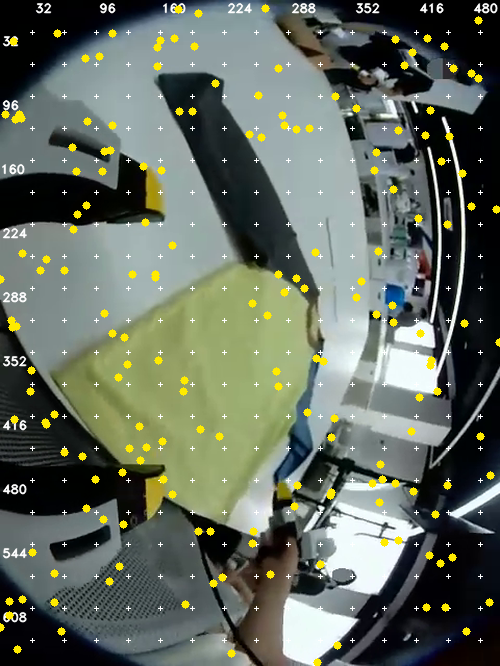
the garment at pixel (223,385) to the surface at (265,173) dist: 0.299 metres
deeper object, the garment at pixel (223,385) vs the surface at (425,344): the surface at (425,344)
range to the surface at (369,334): 3.178 metres
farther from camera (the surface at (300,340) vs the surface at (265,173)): the surface at (300,340)
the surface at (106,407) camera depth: 0.146 metres
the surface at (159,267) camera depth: 0.170 metres
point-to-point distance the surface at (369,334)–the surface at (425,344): 3.501 metres
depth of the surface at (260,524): 0.477 metres
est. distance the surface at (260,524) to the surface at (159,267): 0.676 metres
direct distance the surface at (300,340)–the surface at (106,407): 0.340 metres
